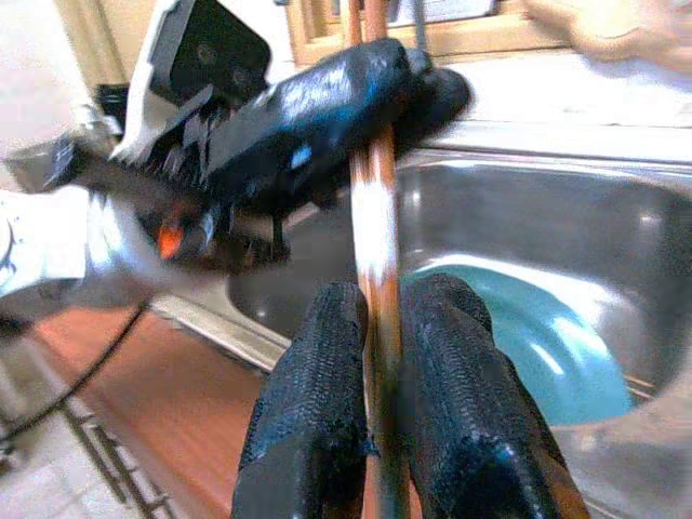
**I'd like to know which is nearer the camera: the spot at pixel (279,402) or the spot at pixel (599,132). Use a full sentence.**
Checking the spot at pixel (279,402) against the spot at pixel (599,132), the one with less depth is the spot at pixel (279,402).

**Is the spot at pixel (167,424) more than 600 millimeters from where the picture was taken? Answer yes or no.**
No

**From where this photo was taken, how far away is the spot at pixel (627,279)? Roughly is fine. Use a full sentence.**
Measured from the camera, the spot at pixel (627,279) is 442 millimeters away.

**I'm trying to figure out how much farther back the spot at pixel (155,160) is than the spot at pixel (280,409). Any idea? Roughly is fine. Use a full sentence.**
The distance from the camera to the spot at pixel (155,160) exceeds that to the spot at pixel (280,409) by 96 millimeters.

